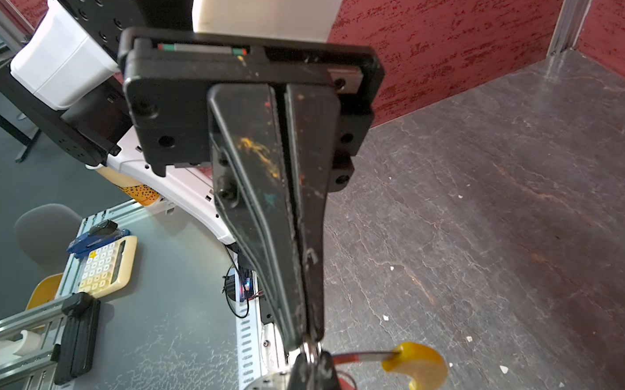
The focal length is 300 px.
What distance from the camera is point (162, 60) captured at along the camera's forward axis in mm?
97

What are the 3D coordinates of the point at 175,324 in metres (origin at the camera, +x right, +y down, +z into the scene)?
(-0.260, 0.230, 0.554)

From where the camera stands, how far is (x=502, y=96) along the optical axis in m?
0.67

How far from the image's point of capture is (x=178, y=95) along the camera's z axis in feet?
0.33

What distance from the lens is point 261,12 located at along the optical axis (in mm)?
102

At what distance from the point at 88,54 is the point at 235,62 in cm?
20.2

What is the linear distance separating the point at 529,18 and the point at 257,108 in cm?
83.5

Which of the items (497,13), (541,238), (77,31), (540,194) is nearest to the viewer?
(77,31)

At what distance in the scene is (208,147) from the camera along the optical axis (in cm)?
13.0

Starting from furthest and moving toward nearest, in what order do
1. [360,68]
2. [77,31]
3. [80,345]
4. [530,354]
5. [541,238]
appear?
[80,345] → [541,238] → [530,354] → [77,31] → [360,68]

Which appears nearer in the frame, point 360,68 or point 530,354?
point 360,68

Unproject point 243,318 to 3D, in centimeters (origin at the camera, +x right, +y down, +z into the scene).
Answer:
(-12.3, 20.6, 52.4)

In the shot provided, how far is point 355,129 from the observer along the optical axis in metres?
0.14

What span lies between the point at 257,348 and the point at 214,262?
200 millimetres

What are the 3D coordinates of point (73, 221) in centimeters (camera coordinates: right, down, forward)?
(-74.0, 7.6, 90.6)

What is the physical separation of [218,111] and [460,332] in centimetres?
45.9

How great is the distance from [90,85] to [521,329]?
56.9cm

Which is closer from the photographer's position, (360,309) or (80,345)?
(360,309)

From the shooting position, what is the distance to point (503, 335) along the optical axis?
408 millimetres

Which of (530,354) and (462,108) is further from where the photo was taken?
(462,108)

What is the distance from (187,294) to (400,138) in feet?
1.80

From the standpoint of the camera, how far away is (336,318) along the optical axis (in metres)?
0.48

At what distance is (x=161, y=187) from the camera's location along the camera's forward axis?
0.40 meters
